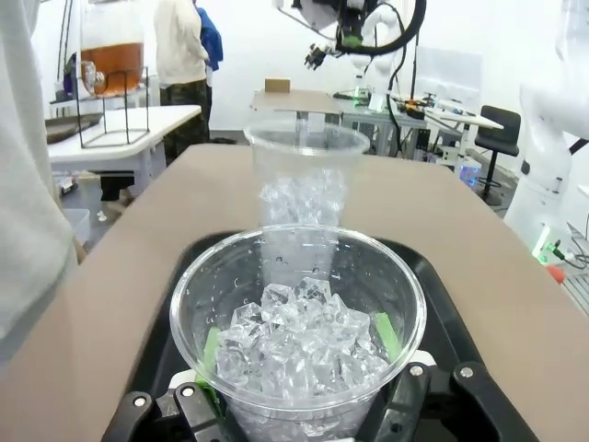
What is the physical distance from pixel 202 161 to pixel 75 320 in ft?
1.39

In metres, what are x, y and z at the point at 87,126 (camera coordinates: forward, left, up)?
(0.850, 0.635, 0.306)

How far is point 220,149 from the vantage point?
0.69 metres

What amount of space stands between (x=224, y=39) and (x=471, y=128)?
2933mm

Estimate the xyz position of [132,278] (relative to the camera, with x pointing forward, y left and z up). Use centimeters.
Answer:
(31.1, 16.8, -5.3)

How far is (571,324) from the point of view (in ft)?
0.90

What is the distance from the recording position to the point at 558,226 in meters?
0.56

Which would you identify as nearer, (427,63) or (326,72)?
(427,63)

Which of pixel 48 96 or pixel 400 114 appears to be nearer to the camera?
pixel 400 114

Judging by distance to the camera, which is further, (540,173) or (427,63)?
(427,63)

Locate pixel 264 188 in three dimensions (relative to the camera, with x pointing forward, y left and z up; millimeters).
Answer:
(242, 23, 28)

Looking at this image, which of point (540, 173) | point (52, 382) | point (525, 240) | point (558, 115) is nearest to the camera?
point (52, 382)

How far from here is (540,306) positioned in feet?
0.99

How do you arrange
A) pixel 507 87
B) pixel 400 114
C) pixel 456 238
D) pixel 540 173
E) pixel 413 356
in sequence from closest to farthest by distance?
pixel 413 356, pixel 456 238, pixel 540 173, pixel 400 114, pixel 507 87

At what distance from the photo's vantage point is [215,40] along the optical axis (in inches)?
86.10

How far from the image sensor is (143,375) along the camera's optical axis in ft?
0.67

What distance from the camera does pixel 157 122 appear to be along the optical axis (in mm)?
861

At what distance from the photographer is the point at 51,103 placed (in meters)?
2.71

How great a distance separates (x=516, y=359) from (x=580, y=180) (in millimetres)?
3091

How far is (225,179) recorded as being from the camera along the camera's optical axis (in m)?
0.55

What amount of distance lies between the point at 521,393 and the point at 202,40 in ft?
8.40

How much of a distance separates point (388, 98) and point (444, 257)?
6.202 ft

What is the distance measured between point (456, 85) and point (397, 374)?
7.746 feet
